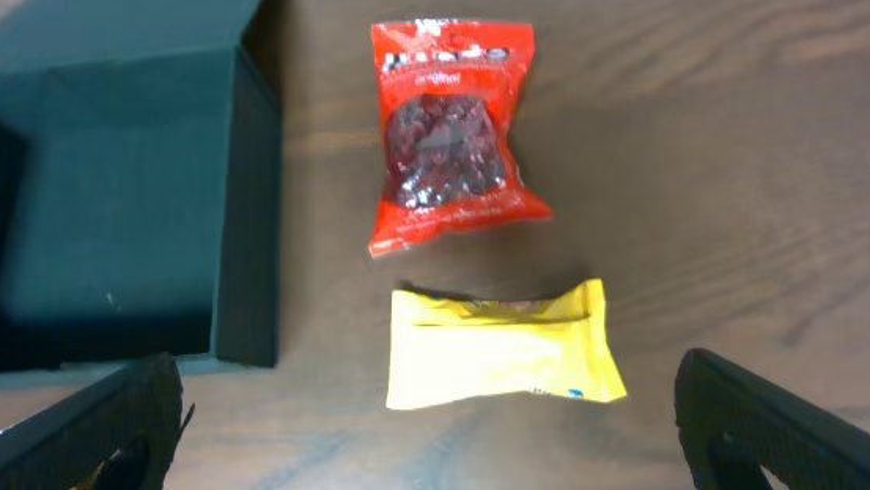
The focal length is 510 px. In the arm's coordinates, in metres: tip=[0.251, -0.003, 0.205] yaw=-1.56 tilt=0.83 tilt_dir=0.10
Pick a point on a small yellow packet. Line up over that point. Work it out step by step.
Small yellow packet: pixel (472, 347)
Going straight down, the gripper lands at: (454, 411)
Gap right in the picture ≈ 0.011 m
Gap up in the picture ≈ 0.033 m
Picture right, in the arm's axes = (cos(yaw), sin(yaw)) = (cos(-1.56), sin(-1.56)) = (0.011, -1.000)
Picture up, in the arm's axes = (-sin(yaw), cos(yaw)) = (1.000, 0.011)
Move = gap right × picture right + gap up × picture up = 0.011 × (0.011, -1.000) + 0.033 × (1.000, 0.011) = (0.033, -0.011) m
Goal = tip + move = (0.251, -0.003) + (0.033, -0.011) = (0.284, -0.014) m
Distance to move = √(0.033² + (-0.011)²) = 0.035 m
Already lined up (within 0.02 m)? 0.035 ≥ 0.02, so no
